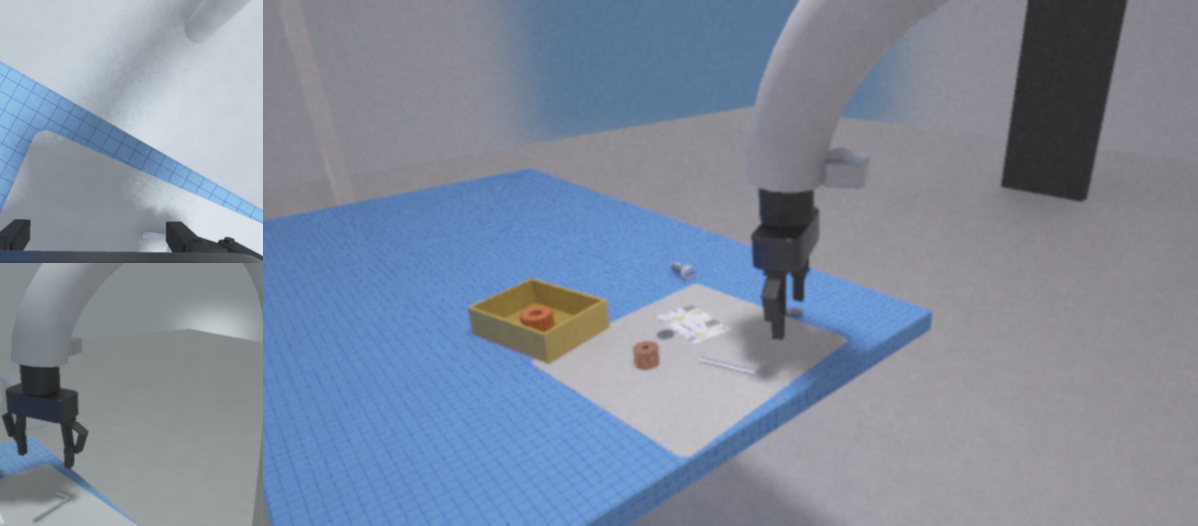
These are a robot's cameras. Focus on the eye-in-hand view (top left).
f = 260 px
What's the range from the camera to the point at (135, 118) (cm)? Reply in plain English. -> The estimated depth of the point at (135, 118) from the camera is 85.2cm.
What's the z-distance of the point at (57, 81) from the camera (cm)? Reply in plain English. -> The point at (57, 81) is at a depth of 82.6cm.
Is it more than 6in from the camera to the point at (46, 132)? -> yes
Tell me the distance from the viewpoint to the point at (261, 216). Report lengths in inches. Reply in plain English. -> Looking through the camera, the point at (261, 216) is about 8.2in away.
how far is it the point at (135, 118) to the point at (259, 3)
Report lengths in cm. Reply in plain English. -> The distance from the point at (135, 118) to the point at (259, 3) is 54.6cm.
